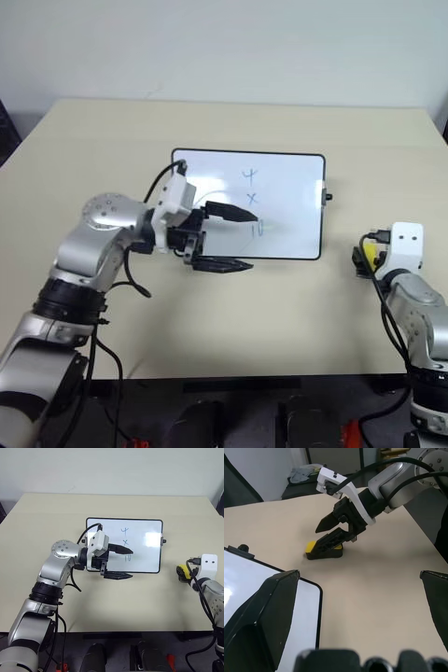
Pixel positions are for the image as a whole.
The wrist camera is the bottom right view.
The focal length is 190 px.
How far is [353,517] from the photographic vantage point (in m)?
0.29

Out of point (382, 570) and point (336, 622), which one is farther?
point (382, 570)

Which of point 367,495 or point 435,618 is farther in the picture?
point 367,495

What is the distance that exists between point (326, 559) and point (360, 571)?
0.07 metres

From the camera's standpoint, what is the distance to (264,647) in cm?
6.3

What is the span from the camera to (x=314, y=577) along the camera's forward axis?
299mm

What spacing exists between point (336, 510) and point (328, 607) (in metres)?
0.15

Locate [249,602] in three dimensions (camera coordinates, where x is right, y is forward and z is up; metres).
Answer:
(-0.030, 0.066, -0.015)

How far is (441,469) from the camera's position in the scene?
233mm

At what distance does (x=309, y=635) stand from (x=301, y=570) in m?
0.13

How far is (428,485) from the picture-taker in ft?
0.84

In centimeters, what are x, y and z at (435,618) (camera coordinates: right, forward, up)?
(4.7, 8.4, -2.8)

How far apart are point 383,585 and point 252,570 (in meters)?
0.18

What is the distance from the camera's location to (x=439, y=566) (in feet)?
0.94

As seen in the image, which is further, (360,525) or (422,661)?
(360,525)

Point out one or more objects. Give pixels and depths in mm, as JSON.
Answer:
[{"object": "eraser", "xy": [324, 555], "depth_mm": 331}]

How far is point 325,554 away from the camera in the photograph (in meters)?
0.33

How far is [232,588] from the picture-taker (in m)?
0.20
